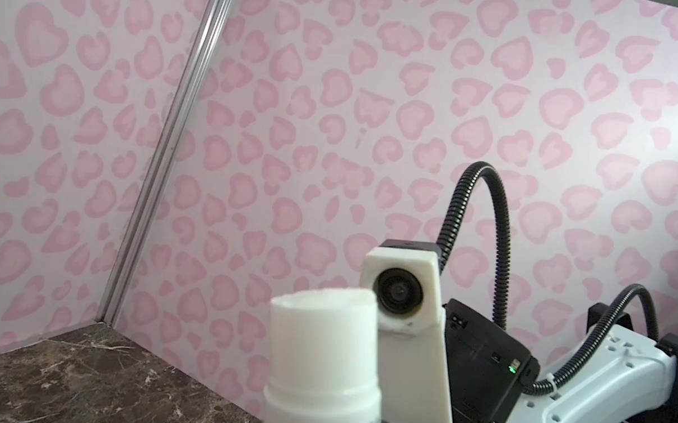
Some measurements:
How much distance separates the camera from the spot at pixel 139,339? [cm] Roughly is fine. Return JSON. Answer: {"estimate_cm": 81}
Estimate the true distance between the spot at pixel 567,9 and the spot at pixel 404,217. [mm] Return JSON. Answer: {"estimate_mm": 461}
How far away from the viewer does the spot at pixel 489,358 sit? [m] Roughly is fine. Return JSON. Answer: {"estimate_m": 0.23}
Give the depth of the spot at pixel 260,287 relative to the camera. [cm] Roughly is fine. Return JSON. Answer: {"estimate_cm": 78}
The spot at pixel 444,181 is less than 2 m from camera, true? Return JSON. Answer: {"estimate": true}
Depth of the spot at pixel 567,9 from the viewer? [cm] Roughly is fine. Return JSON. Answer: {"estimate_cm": 73}
